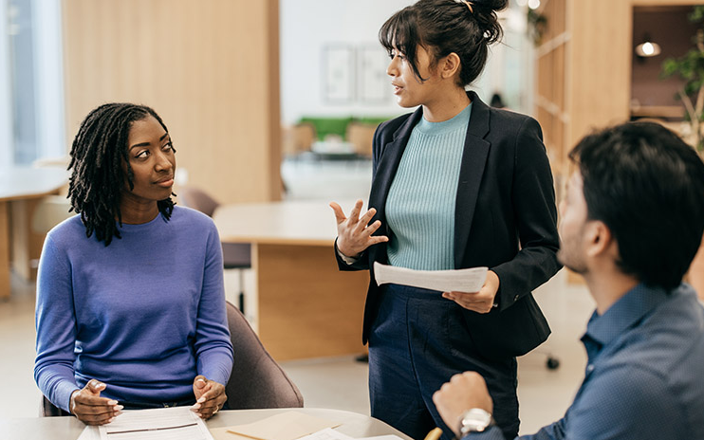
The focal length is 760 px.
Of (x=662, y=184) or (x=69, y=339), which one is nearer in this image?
(x=662, y=184)

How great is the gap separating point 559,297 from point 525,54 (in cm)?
683

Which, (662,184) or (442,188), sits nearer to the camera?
(662,184)

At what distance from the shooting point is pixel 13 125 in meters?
7.72

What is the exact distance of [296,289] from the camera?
14.0 feet

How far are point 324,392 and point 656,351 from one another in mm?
2958

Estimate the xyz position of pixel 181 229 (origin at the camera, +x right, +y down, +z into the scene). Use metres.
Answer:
(-0.43, 0.02, 1.90)

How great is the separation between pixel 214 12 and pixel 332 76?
11.2 m

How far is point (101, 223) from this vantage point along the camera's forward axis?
182 centimetres

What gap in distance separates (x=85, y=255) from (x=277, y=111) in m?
5.15

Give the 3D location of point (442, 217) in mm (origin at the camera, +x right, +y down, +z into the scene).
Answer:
(207, -5, 1730)

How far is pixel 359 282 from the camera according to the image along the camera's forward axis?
14.3 ft

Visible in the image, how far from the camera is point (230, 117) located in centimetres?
664

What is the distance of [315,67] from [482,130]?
53.3 feet

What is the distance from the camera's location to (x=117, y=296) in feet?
5.82

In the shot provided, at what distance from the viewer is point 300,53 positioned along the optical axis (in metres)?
17.6

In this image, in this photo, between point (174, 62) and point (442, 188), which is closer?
point (442, 188)

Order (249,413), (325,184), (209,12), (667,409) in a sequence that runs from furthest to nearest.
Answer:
(325,184)
(209,12)
(249,413)
(667,409)

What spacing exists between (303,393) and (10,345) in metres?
1.96

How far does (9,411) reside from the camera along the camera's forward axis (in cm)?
358

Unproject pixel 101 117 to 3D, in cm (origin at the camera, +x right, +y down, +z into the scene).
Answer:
(-61, -25, 186)

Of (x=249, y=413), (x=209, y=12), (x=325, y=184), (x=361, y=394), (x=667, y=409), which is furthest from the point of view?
(x=325, y=184)

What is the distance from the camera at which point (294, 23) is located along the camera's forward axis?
57.0 ft
